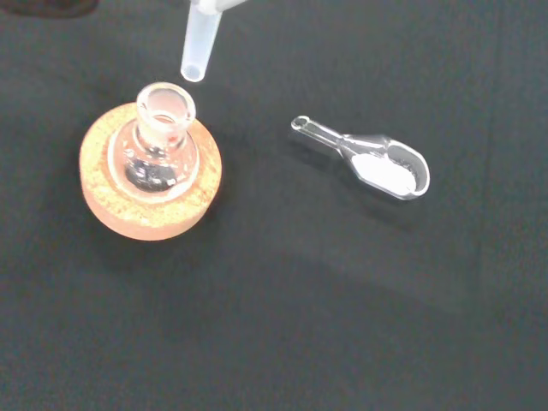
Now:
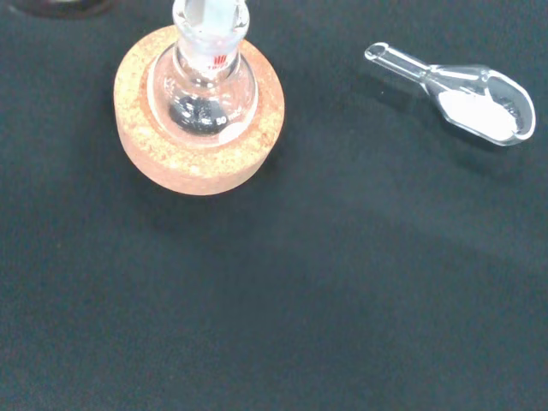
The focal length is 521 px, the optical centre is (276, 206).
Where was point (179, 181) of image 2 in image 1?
[132, 229]
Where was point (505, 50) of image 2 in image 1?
[409, 120]
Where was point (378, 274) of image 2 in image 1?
[299, 306]
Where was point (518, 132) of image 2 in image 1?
[415, 189]
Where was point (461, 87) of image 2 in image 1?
[370, 152]
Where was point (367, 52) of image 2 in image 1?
[293, 123]
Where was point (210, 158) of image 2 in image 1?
[158, 211]
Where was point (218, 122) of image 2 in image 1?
[168, 183]
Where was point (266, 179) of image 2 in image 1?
[207, 227]
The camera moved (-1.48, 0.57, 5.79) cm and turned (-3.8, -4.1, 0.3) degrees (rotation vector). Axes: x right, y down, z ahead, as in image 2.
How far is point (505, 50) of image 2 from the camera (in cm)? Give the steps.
Match in image 1: (409, 120)
Lens distortion: small
Without the rotation = (409, 120) rotated by (3.8, 4.1, -0.3) degrees = (451, 81)
Parallax in x = 451 - 505 = -54 px
Pixels from centre = 451 - 276 = 175 px
Depth = (focal length * move right - pixels from centre * move ahead) / parallax = (521 * (-1.48) - 175 * 5.79) / (-54) = (-771.08 - 1013.25) / (-54) = -1784.33 / (-54) = 33.0 cm
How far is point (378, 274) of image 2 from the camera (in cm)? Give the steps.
Match in image 1: (299, 306)
Lens distortion: small
Without the rotation = (299, 306) rotated by (3.8, 4.1, -0.3) degrees = (337, 271)
Parallax in x = 337 - 378 = -41 px
Pixels from centre = 337 - 276 = 61 px
Depth = (focal length * move right - pixels from centre * move ahead) / parallax = (521 * (-1.48) - 61 * 5.79) / (-41) = (-771.08 - 353.19) / (-41) = -1124.27 / (-41) = 27.4 cm
